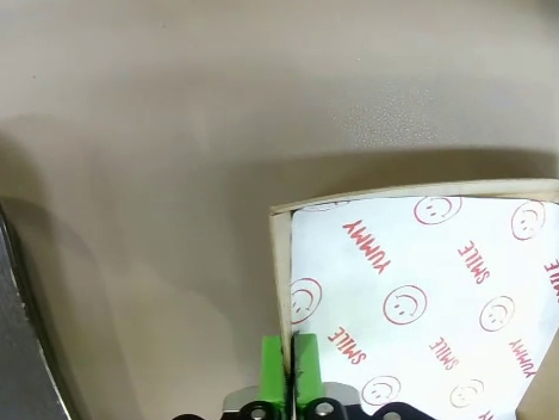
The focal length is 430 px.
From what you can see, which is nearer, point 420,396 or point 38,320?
point 38,320

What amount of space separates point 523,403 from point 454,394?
44 mm

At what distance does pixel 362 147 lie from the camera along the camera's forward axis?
0.142 meters

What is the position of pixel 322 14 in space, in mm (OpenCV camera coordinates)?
(13, -63, 129)

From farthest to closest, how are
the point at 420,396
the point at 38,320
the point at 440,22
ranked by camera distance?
1. the point at 420,396
2. the point at 38,320
3. the point at 440,22

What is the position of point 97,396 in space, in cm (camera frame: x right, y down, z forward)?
(-8.2, 8.1, 16.7)

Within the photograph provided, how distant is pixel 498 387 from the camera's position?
17.4 centimetres

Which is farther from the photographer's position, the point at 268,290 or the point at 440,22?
the point at 268,290

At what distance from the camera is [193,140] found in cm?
13.9

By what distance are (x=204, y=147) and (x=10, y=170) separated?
7.5 centimetres

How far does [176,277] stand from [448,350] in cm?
11.4

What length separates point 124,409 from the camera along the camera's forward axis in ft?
0.558

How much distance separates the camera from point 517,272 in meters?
0.155

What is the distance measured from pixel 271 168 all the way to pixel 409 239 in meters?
0.055

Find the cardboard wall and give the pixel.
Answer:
[281,280]

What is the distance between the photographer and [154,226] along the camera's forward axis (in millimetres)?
146

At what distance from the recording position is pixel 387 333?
16.1 centimetres

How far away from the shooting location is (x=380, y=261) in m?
0.150
